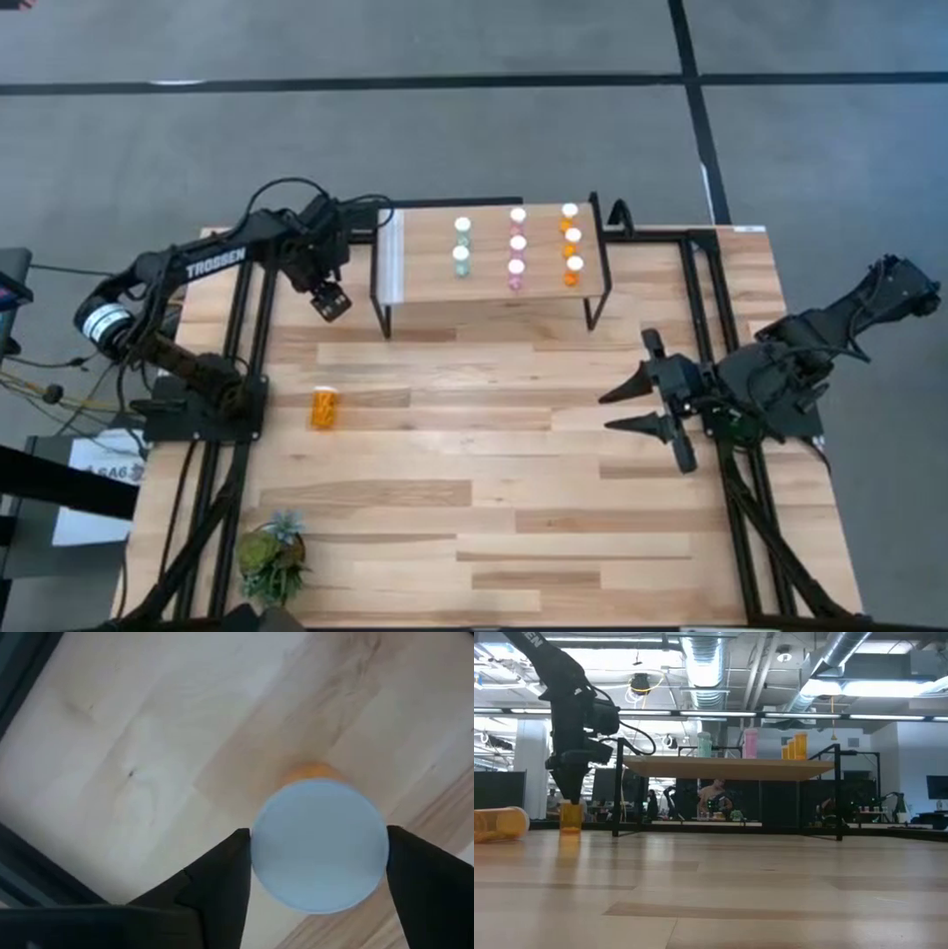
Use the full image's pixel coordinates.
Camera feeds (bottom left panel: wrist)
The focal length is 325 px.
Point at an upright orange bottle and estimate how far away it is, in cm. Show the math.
Pixel: (319, 845)
Edges: (263, 805), (379, 882)
Size in the image = √((379 − 263)² + (882 − 805)²) = 139 px
Physical size ≈ 4.6 cm
Depth = focal length × physical size ÷ size in the image = 325 × 4.6 ÷ 139 = 10.8 cm
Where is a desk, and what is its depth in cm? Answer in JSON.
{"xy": [142, 734], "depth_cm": 16.8}
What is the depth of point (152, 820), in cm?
17.7
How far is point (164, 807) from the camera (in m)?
0.175
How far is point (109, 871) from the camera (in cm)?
18.6
